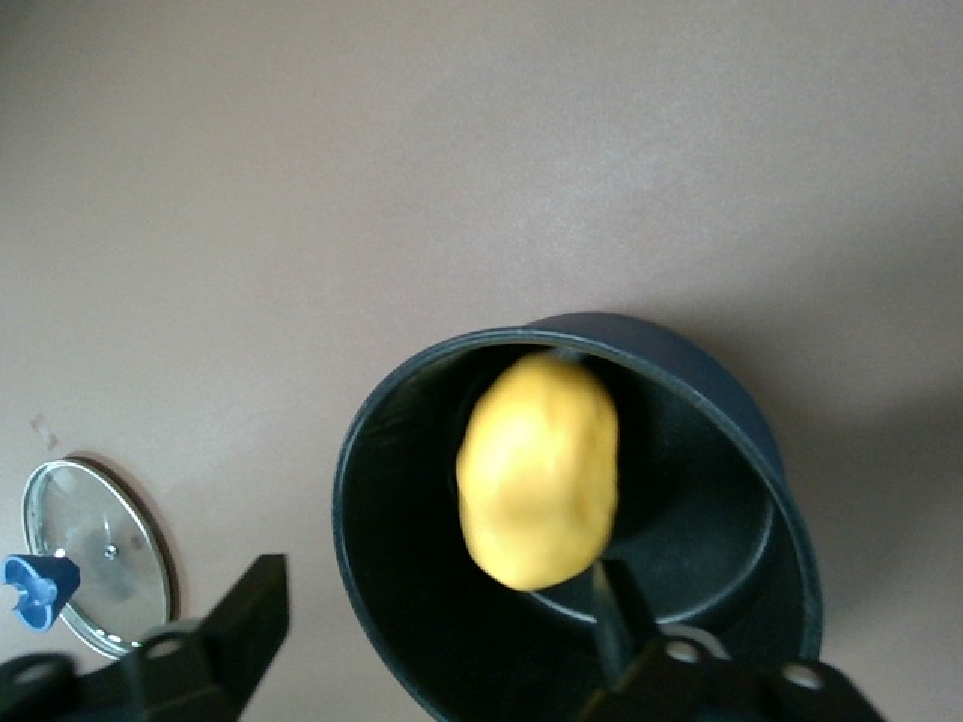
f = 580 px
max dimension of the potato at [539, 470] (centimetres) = 8.5
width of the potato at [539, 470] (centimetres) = 5.8
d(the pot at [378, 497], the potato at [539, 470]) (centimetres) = 8.0
